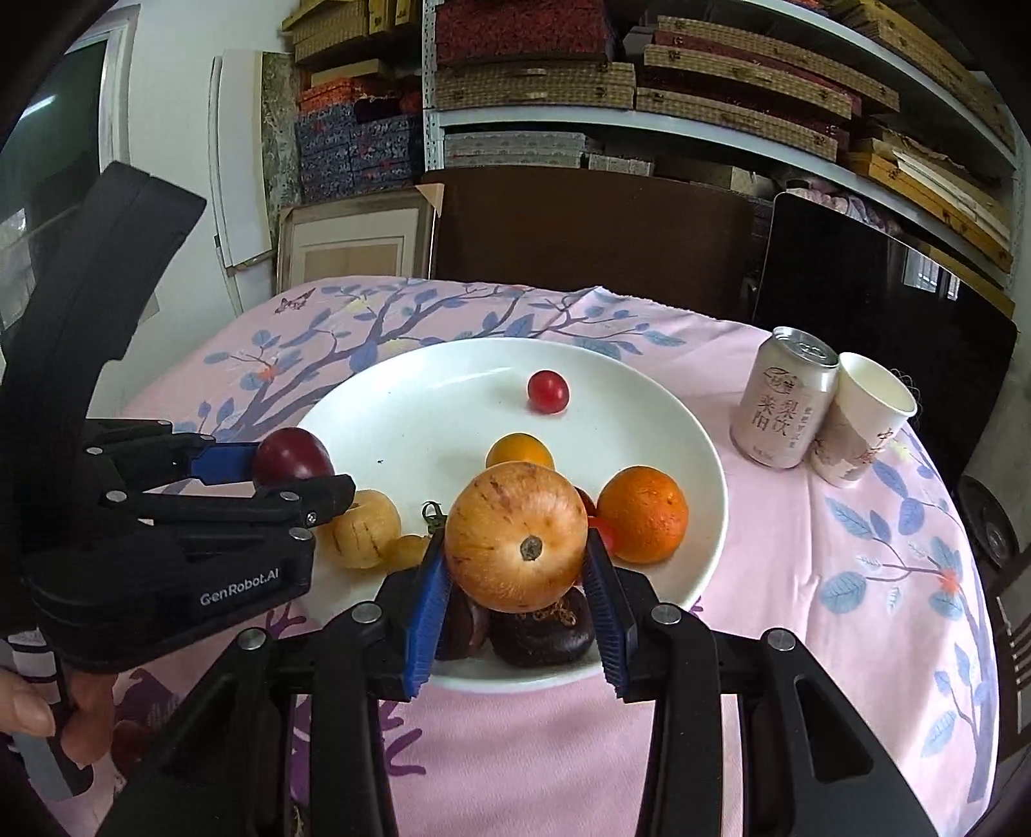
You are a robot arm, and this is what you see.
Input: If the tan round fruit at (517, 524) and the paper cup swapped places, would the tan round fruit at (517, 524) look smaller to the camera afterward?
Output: yes
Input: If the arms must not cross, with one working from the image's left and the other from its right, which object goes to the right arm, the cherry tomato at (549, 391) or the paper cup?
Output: the paper cup
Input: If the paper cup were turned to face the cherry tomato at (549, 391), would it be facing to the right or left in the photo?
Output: left
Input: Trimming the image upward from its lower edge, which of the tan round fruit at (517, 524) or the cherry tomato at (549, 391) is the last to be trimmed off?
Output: the cherry tomato
